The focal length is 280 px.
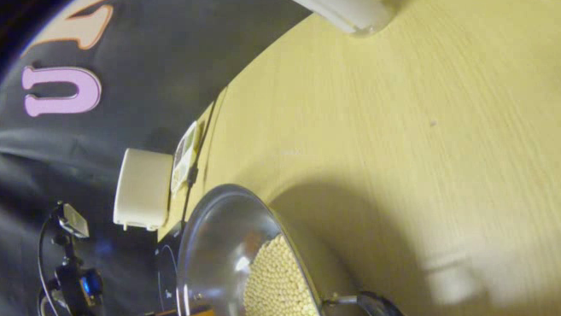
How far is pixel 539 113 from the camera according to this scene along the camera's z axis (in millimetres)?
114

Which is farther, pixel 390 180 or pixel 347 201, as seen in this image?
pixel 347 201

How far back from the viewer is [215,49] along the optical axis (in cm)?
49.3

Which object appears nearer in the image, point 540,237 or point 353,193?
point 540,237

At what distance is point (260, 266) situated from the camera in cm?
28.1

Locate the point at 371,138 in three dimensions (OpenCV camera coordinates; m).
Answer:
(0.073, -0.019, 0.219)

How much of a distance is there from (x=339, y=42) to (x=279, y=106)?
0.122m

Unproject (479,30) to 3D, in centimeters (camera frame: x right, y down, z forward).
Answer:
(14.8, -14.2, 17.0)

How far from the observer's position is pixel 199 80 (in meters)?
0.571

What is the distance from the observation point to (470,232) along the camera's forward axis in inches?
5.01

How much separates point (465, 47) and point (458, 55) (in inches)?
0.48

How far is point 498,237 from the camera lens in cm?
11.2

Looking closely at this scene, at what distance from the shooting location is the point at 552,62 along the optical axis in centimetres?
11.2

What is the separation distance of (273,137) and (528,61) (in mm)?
289

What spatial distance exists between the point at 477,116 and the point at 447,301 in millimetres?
144

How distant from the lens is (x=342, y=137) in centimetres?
24.8

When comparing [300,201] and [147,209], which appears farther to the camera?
[147,209]

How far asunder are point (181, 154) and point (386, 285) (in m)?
0.630

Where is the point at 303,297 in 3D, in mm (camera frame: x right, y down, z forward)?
(14, 141, 218)

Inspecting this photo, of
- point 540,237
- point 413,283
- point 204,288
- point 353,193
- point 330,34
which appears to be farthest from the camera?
point 330,34

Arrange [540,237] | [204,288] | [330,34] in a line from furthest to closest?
[330,34], [204,288], [540,237]

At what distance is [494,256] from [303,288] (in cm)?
16.9

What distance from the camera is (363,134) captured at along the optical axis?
0.228m
